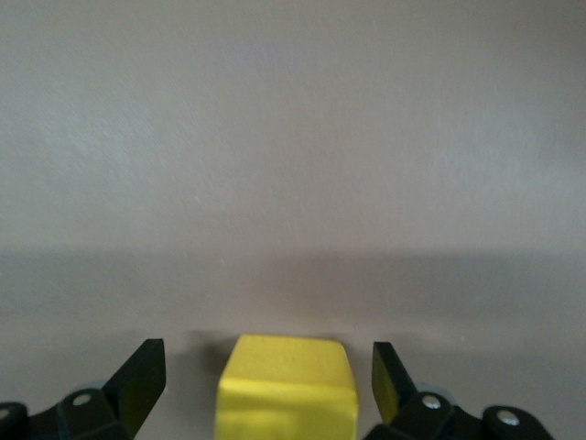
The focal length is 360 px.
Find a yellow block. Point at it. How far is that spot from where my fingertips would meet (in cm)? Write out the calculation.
Where the fingertips would meet: pixel (272, 350), depth ≈ 16.4 cm
Yellow block: pixel (286, 389), depth ≈ 12.3 cm
Ahead = object depth - fingertip depth = 12.3 - 16.4 = -4.1 cm
Right of the fingertips ≈ 0.8 cm
Down from the fingertips ≈ -0.1 cm
Straight-line distance = √(ahead² + right² + down²) = √((-4.1)² + 0.8² + (-0.1)²) = 4.2 cm
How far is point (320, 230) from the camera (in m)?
0.164
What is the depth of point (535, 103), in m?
0.160
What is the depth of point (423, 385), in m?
0.166
